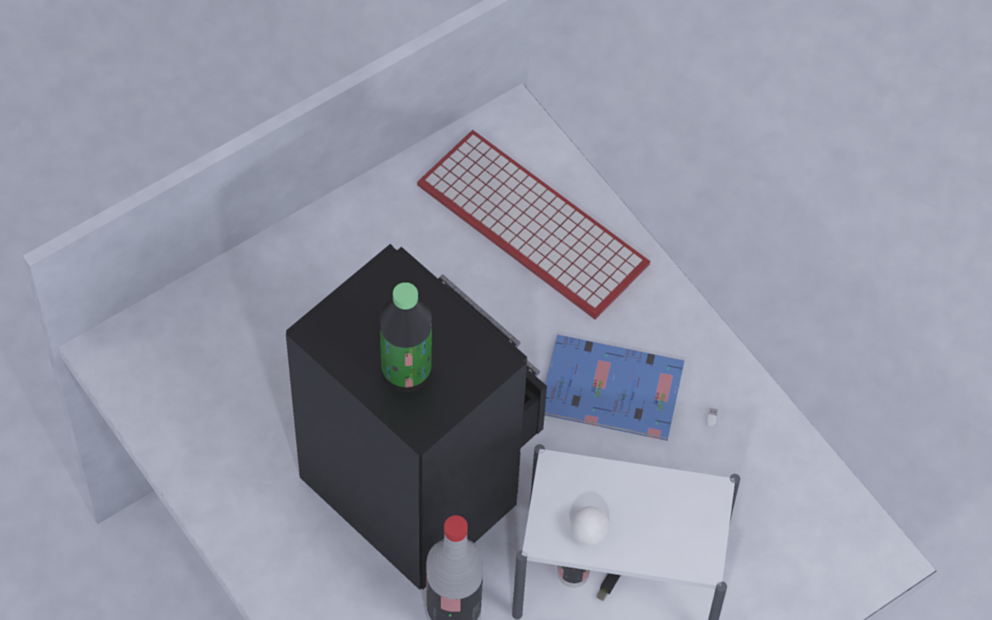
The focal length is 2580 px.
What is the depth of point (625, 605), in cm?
361.3
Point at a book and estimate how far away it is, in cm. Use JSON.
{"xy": [612, 387], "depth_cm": 378.7}
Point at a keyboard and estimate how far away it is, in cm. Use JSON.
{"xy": [534, 224], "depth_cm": 391.6}
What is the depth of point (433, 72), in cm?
387.0
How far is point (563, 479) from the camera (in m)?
3.50
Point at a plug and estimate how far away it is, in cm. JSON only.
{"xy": [711, 418], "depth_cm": 376.7}
